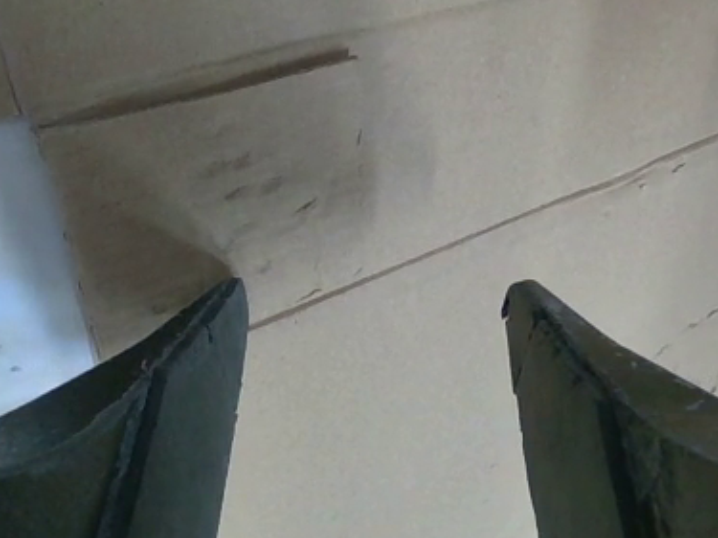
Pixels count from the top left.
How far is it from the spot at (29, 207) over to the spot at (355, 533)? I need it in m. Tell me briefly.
approx 0.157 metres
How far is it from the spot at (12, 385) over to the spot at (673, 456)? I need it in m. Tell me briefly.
approx 0.114 metres
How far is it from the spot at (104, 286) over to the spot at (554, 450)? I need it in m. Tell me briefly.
approx 0.082 metres
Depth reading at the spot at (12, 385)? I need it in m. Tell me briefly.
That's 0.137 metres.
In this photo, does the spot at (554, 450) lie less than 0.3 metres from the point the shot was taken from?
yes
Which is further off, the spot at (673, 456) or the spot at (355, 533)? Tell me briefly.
Looks like the spot at (355, 533).
